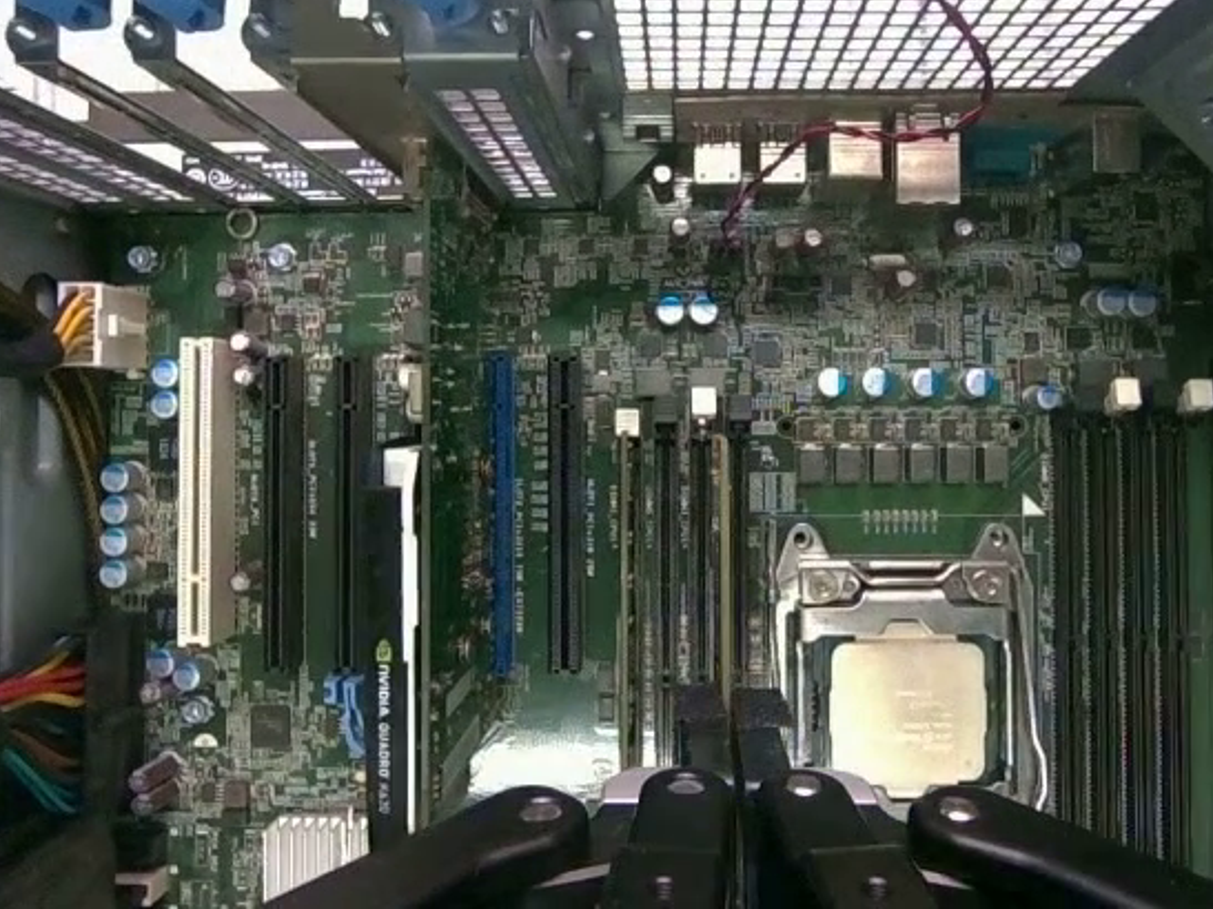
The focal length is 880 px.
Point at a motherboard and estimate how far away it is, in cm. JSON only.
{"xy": [544, 475], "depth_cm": 25.4}
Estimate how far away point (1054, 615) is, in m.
0.250
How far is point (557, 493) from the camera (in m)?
0.246
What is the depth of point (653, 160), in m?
0.253
